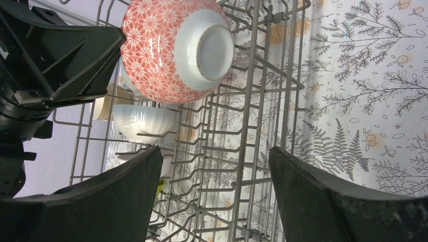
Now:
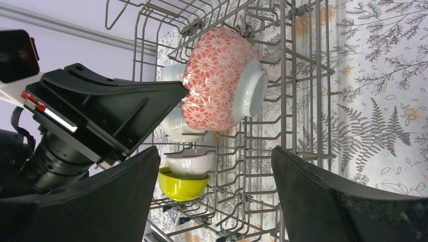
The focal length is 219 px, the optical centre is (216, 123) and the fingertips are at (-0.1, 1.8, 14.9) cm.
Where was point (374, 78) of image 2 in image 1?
[341, 99]
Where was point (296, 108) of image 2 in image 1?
[261, 119]
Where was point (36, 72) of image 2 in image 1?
out of view
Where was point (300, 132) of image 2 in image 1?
[263, 145]
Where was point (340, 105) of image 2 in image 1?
[306, 121]
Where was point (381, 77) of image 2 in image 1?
[347, 98]
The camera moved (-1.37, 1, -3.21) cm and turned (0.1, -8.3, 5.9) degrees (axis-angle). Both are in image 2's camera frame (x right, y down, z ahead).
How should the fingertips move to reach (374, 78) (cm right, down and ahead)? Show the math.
Match in image 1: (341, 99)
Lens distortion: small, but the point shifts too little to triangulate reliably
Estimated depth ≈ 28.5 cm
Right of the camera ≈ 20.9 cm
Down from the camera ≈ -5.9 cm
Offset = (right, down, depth) - fingertips = (20.9, -5.9, 28.5) - (-0.1, 1.8, 14.9) = (21.0, -7.7, 13.6) cm
If I closed now, would that point be between the fingertips? no
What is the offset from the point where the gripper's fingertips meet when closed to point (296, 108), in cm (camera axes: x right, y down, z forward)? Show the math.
Match in image 1: (261, 119)
Lens distortion: small
Corrected for the turn = (261, 119) rotated by (-0.1, 8.3, -5.9) degrees = (295, 113)
Shift in y = 113 - 108 = 5 px, too small to triangulate
Estimated depth ≈ 33.4 cm
Right of the camera = (x - centre x) * depth / focal length = (296 - 216) * 33.4 / 219 = 12.2 cm
Down from the camera = (y - centre y) * depth / focal length = (108 - 123) * 33.4 / 219 = -2.3 cm
Offset = (right, down, depth) - fingertips = (12.2, -2.3, 33.4) - (-0.1, 1.8, 14.9) = (12.3, -4.1, 18.5) cm
If I closed now, would that point be between the fingertips? no
